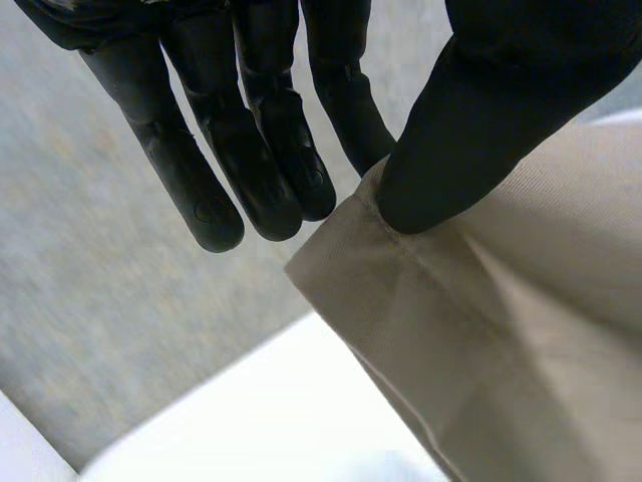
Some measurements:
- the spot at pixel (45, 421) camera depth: 60.7 cm
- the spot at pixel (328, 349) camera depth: 58.3 cm
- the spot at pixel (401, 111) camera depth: 71.9 cm
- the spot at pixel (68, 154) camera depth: 57.3 cm
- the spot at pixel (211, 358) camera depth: 67.2 cm
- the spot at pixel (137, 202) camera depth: 60.9 cm
